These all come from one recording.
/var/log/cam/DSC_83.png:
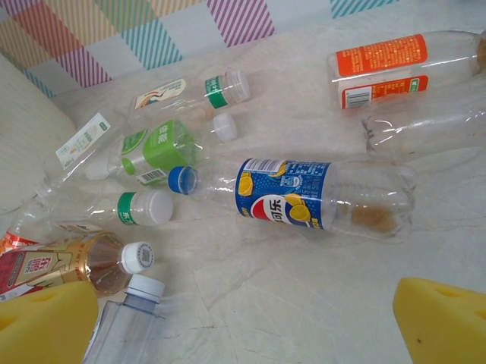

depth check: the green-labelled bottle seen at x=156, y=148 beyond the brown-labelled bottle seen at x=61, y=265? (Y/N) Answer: Y
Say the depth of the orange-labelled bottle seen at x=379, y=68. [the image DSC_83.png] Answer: ~27.3 centimetres
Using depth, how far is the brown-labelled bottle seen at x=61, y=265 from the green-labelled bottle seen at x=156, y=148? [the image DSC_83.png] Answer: ~15.4 centimetres
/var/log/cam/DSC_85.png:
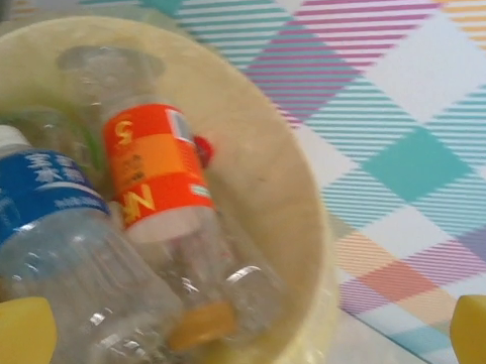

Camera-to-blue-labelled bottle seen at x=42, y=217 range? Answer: ~19.4 centimetres
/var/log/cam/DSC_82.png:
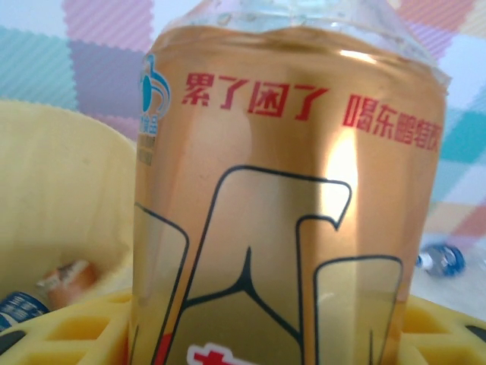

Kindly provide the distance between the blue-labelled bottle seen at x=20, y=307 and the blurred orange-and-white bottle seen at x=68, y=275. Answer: ~6.1 centimetres
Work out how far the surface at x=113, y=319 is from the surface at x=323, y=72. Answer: ~6.8 centimetres
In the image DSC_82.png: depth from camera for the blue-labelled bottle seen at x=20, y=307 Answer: ~35.8 centimetres
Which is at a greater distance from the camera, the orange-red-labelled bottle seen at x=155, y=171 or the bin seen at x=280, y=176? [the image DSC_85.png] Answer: the bin
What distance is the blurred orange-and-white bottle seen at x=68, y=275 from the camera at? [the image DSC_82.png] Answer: ~37.6 centimetres
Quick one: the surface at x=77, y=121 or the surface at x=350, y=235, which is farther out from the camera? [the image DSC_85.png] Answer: the surface at x=350, y=235
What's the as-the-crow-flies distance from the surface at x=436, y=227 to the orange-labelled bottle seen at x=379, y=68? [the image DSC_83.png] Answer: ~14.9 centimetres
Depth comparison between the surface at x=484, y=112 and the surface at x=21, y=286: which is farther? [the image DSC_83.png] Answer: the surface at x=21, y=286
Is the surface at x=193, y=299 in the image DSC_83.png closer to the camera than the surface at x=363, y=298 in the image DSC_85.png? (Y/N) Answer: Y
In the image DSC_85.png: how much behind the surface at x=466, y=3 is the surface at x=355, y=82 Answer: ~7.7 centimetres
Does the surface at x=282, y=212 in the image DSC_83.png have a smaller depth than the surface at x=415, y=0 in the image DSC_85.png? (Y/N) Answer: Y
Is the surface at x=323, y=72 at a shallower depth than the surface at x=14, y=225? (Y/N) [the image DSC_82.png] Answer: Y
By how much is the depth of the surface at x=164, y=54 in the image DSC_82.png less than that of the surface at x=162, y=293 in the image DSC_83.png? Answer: 21.9 centimetres
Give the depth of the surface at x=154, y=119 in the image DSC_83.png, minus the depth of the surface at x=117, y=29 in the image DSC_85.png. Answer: 9.7 centimetres
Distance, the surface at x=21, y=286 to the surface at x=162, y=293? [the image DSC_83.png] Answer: ~14.7 centimetres
